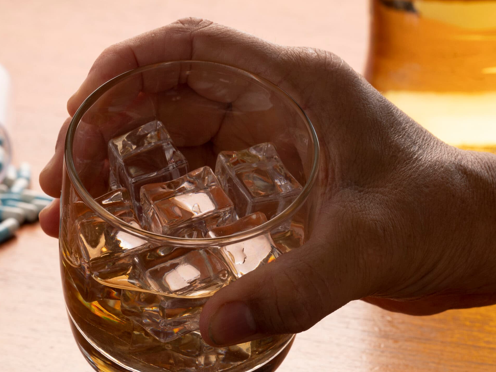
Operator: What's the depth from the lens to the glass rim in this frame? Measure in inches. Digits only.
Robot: 11.0
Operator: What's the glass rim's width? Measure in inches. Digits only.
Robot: 3.0
